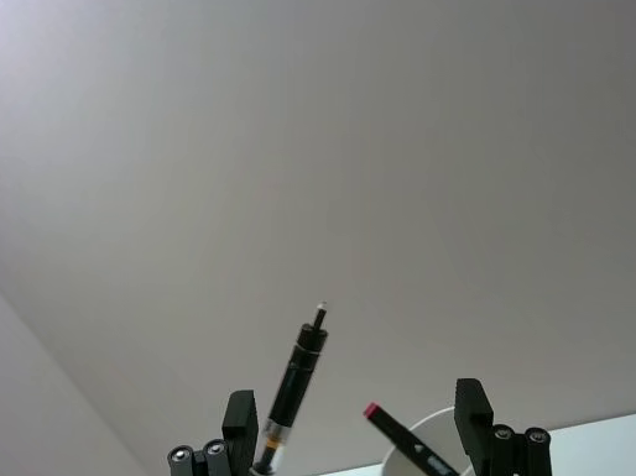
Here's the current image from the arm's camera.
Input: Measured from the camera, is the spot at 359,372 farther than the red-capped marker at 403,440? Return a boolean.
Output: true
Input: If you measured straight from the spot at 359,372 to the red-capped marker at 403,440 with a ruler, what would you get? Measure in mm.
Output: 183 millimetres
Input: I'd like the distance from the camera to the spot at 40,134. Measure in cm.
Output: 60.4 centimetres
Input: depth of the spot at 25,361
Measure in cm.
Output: 73.8 centimetres
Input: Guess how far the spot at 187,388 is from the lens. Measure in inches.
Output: 27.5 inches
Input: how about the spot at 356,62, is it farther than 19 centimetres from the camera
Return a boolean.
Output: true
